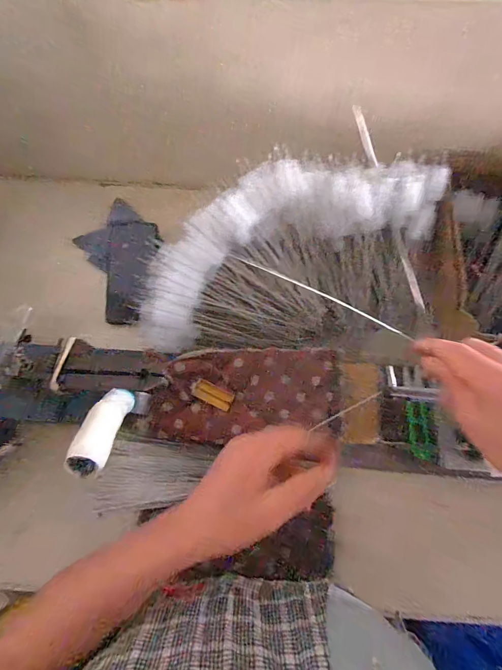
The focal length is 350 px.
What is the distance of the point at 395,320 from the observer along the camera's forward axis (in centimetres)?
51.2

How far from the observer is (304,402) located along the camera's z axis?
43.5cm

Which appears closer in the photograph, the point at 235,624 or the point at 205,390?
the point at 235,624

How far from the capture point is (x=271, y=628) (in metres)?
0.258

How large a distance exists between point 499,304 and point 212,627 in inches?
20.26

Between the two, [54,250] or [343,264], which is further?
[54,250]

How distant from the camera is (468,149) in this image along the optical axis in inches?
20.05

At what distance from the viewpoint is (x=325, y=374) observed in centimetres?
44.8

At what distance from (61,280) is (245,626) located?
2.171 feet

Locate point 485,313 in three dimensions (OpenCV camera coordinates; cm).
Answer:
(33.1, -3.0, 49.0)

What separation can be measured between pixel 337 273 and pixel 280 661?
15.85 inches

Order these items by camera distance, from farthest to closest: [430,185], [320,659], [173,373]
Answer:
[430,185] → [173,373] → [320,659]

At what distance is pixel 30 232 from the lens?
64.9 centimetres

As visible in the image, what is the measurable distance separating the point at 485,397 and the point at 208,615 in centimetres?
27.1

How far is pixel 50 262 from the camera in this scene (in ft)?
2.241

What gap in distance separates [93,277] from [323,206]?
1.668 ft

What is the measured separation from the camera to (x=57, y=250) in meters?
0.683

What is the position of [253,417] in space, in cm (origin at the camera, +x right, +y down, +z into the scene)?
(0.3, 10.2, 43.2)

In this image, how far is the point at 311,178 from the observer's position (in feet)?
1.364

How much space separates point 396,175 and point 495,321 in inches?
9.66

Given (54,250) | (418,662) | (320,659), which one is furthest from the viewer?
(54,250)

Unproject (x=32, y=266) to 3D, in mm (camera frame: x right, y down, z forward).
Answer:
(-420, -132, 668)

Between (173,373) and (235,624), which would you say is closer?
(235,624)
